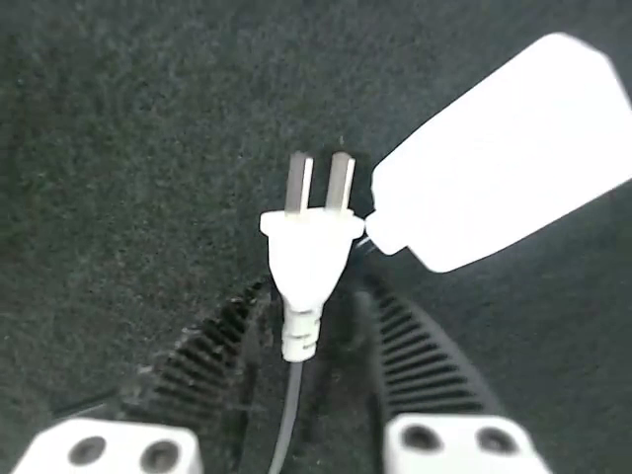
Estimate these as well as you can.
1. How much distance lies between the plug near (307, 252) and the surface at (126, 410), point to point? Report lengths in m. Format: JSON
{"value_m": 0.048}
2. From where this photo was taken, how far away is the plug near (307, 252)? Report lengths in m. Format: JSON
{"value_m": 0.103}
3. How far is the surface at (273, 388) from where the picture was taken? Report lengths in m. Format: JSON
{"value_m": 0.144}
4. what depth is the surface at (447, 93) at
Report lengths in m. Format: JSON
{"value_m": 0.102}
